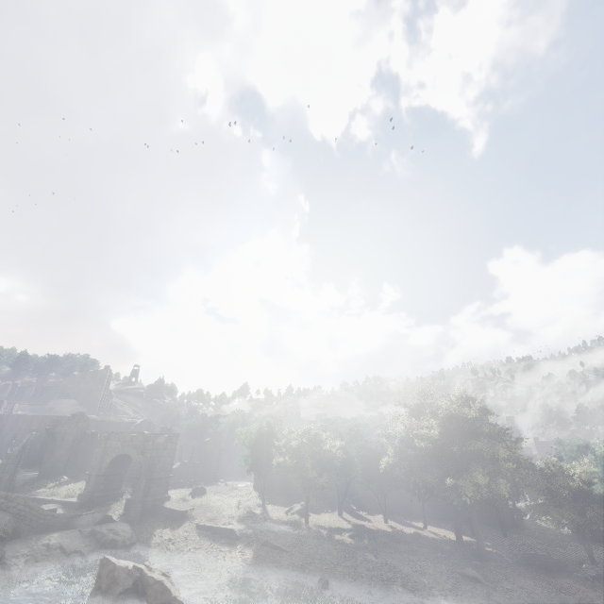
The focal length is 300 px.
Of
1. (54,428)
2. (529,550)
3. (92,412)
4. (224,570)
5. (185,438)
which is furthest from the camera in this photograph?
(92,412)

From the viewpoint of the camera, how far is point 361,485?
106ft

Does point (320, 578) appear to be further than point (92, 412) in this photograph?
No

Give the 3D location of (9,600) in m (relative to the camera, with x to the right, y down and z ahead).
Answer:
(-15.58, 15.93, 16.11)

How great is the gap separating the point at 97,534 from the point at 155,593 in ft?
31.7

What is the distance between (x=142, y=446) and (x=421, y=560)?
998 inches

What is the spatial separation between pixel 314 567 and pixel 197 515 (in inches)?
468

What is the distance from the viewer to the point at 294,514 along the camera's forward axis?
92.7ft

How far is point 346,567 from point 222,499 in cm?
1687

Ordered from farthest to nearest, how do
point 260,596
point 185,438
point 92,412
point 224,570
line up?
point 92,412 > point 185,438 > point 224,570 > point 260,596

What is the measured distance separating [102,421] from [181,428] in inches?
836

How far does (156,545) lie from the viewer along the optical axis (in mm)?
21750

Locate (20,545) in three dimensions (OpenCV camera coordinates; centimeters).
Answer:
(-1678, 1453, 1798)

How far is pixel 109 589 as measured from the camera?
15070 millimetres

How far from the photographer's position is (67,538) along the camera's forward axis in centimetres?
1972

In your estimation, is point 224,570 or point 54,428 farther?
point 54,428

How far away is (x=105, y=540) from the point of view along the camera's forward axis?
68.2 ft

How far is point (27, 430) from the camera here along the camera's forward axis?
42406 millimetres

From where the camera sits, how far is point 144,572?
611 inches

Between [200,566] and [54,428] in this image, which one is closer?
[200,566]

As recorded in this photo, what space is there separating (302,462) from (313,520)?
6.46m

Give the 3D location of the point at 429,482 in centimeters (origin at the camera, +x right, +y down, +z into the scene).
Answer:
(1209, 1708, 2855)

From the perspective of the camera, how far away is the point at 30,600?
1555 cm
